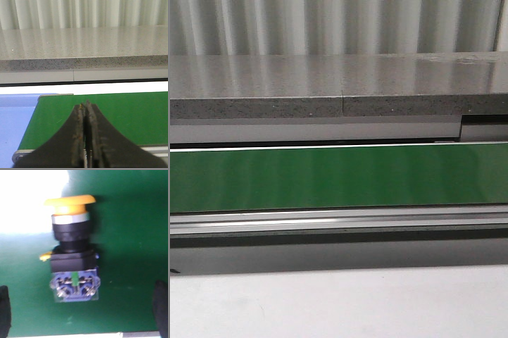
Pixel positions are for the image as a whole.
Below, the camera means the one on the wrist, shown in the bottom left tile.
In which lateral direction, left or right, does the green belt @ (150, 228) sit relative to the gripper?

right

How far must the fingertips go to be at the button @ (72, 255)? Report lengths in inches.

approx. 2.1 inches

If the end effector travels 2 inches straight along where it's pointed, does it stop short of the green belt @ (150, 228)?

yes

I'd like to know the vertical offset, gripper frame, from my fingers' line to the green belt @ (150, 228). Report lengths in inches.

up 0.7 inches

